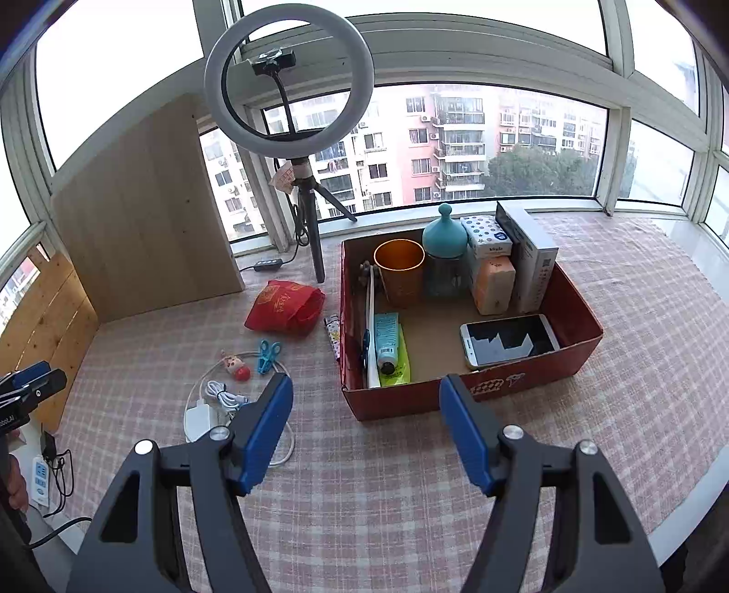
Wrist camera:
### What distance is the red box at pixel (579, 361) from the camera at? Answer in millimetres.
264

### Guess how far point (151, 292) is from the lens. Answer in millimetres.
515

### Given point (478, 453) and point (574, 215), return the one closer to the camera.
point (478, 453)

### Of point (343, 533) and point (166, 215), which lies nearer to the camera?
point (343, 533)

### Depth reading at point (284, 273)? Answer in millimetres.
543

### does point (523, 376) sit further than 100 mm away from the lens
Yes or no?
Yes

